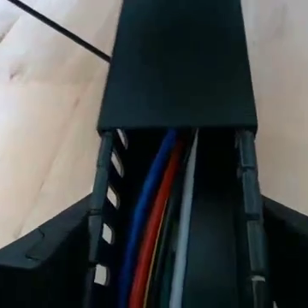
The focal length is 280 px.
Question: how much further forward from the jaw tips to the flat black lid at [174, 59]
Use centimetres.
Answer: 1.4

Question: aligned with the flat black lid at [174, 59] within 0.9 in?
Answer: No.

